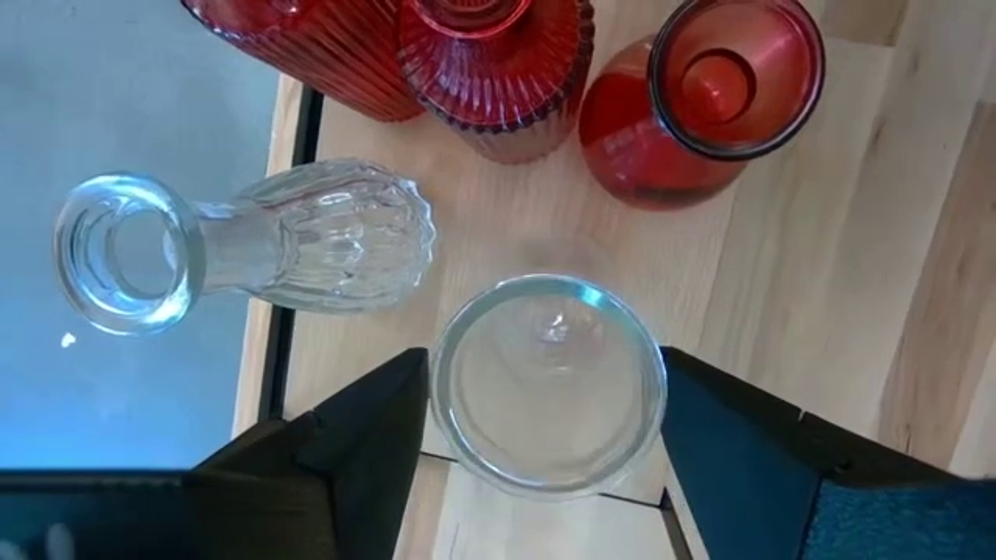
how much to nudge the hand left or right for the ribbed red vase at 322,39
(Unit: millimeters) 59 left
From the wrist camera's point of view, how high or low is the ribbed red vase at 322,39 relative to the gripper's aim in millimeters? 72 up
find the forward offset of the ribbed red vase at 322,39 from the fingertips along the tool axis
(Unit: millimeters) 55
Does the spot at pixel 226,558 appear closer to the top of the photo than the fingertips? no
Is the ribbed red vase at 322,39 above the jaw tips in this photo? yes
